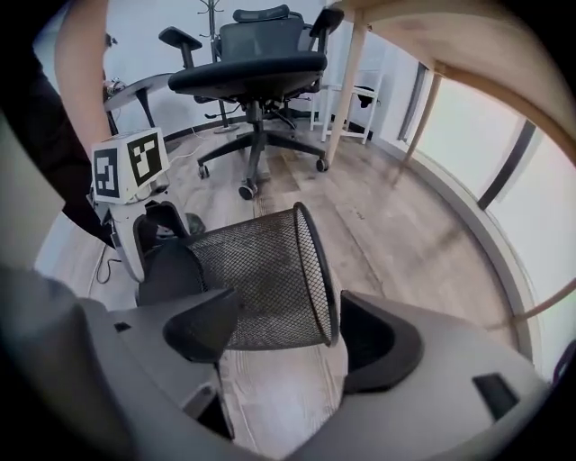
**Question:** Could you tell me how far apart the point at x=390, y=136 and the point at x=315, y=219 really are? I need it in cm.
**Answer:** 131.3 centimetres.

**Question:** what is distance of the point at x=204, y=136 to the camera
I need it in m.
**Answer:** 1.188 metres.

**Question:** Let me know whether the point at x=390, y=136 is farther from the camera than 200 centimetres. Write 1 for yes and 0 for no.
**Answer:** 0

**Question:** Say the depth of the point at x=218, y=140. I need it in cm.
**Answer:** 104.5 centimetres.

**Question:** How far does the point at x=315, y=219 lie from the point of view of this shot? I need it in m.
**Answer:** 0.458 metres.

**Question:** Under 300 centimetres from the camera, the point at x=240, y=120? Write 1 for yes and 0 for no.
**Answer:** 1

